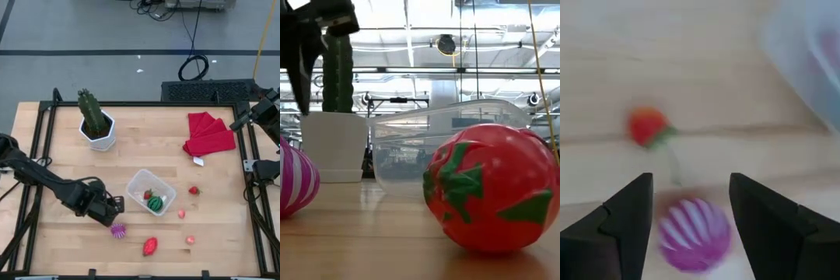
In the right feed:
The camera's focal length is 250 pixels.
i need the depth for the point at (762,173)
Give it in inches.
9.0in
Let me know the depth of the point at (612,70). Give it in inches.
6.0in
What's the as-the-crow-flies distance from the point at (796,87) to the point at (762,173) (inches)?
3.0in
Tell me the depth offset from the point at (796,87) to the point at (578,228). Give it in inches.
-6.2in
